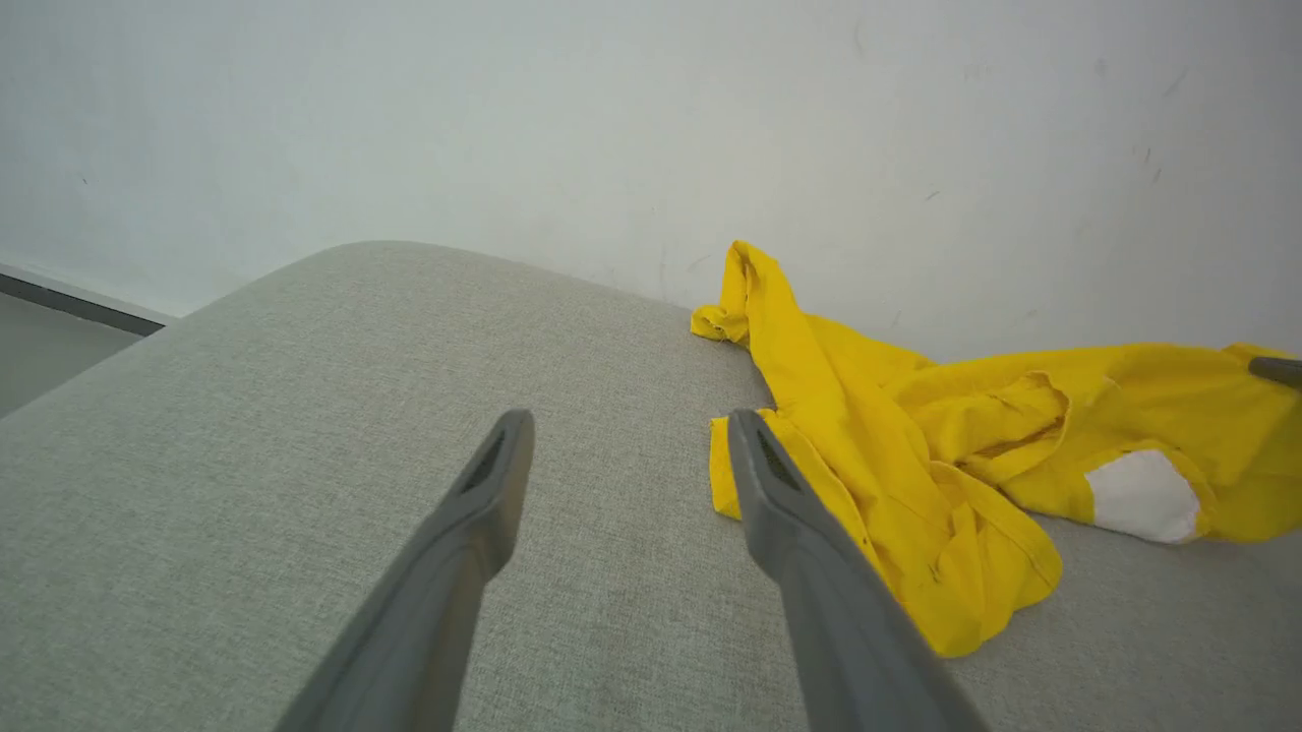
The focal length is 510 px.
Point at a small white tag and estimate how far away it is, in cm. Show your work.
Position in the image: (1145, 499)
Endpoints: (1135, 452), (1152, 540)
Apparent span = sqrt((1152 - 1135)**2 + (540 - 452)**2) = 90 px
Physical span ~ 5.1 cm
Depth = focal length * physical span / apparent span = 510 * 5.1 / 90 = 28.9 cm
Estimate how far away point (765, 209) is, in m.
0.512
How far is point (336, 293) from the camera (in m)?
0.351
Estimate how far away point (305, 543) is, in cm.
18.9
